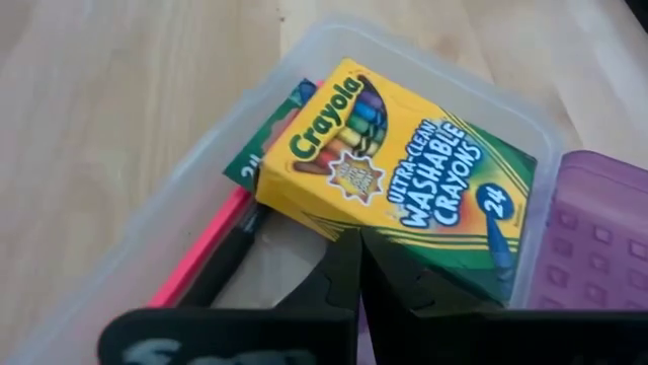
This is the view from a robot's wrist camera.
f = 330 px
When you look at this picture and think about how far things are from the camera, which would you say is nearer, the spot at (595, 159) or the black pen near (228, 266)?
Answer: The black pen near (228, 266).
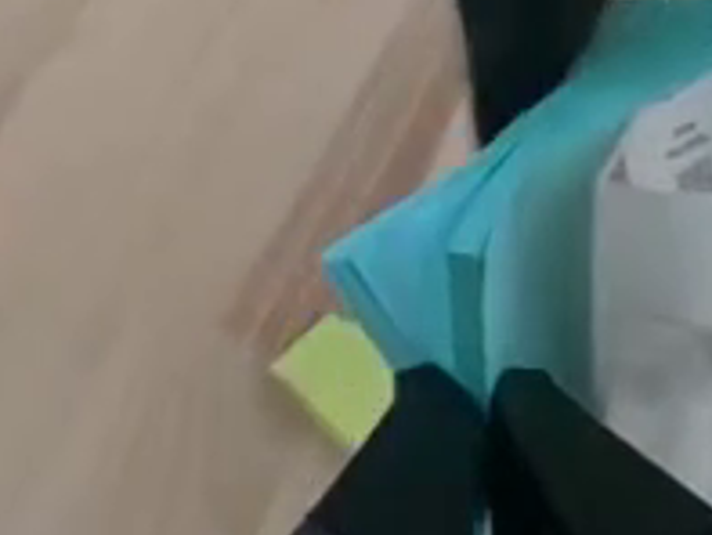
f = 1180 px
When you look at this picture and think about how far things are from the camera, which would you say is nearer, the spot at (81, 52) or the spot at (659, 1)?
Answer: The spot at (659, 1).
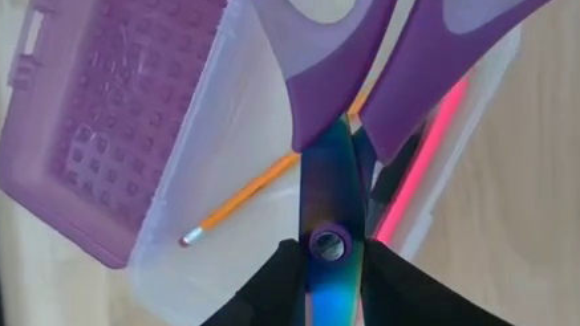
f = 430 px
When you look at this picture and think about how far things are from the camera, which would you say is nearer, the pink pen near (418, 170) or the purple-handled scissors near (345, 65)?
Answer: The purple-handled scissors.
